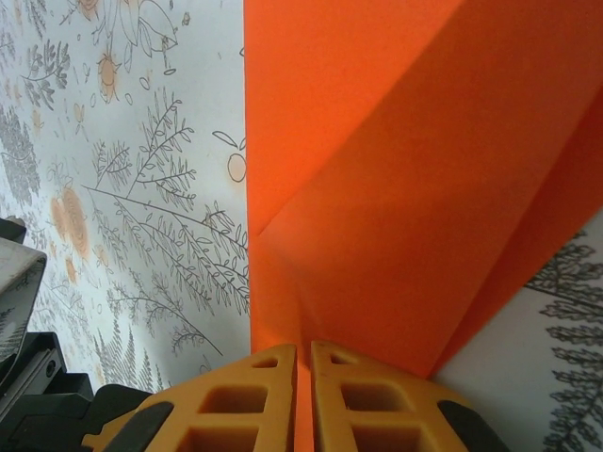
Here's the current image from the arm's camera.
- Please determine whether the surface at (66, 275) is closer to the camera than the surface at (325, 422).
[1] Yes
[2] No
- 2
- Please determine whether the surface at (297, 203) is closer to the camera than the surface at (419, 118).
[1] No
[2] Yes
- 1
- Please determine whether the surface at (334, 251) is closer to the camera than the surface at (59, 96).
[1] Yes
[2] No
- 1
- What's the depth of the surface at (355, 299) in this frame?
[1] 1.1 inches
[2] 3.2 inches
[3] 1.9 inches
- 2
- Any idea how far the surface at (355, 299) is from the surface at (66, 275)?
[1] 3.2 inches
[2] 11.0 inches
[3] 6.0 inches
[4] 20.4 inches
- 2
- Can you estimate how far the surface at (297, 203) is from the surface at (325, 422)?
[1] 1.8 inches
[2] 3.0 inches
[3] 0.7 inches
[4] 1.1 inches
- 1
